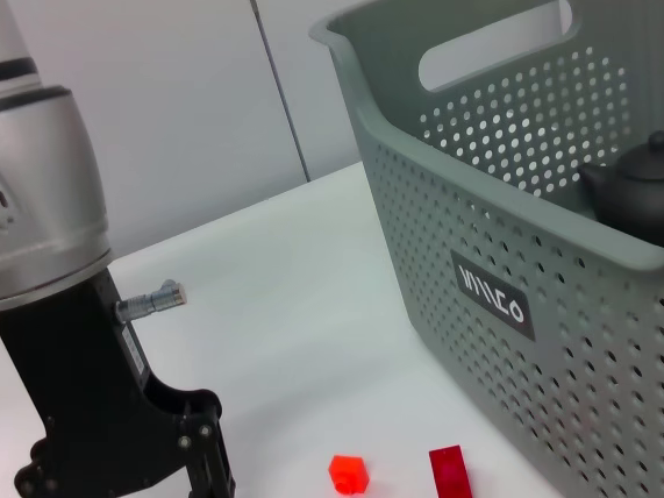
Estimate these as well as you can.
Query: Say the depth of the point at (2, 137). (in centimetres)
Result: ~25.6 cm
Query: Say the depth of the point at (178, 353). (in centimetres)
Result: ~50.2 cm
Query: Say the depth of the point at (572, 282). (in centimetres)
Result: ~22.0 cm
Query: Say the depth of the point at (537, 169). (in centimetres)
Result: ~47.3 cm
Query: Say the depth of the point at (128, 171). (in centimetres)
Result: ~67.1 cm
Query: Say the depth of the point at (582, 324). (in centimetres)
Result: ~22.8 cm
